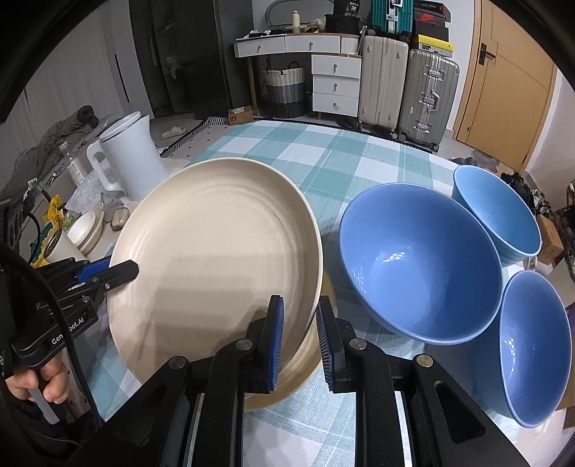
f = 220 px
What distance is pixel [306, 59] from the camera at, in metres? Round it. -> 1.43 metres or so.
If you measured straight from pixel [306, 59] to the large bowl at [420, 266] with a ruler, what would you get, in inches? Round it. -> Just about 82 inches.
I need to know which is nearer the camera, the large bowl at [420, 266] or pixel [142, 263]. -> Going with pixel [142, 263].
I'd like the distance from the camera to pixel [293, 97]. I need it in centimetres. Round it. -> Roughly 162 centimetres from the viewpoint.
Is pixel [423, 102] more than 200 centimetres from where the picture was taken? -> No.
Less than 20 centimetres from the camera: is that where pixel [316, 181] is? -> No.
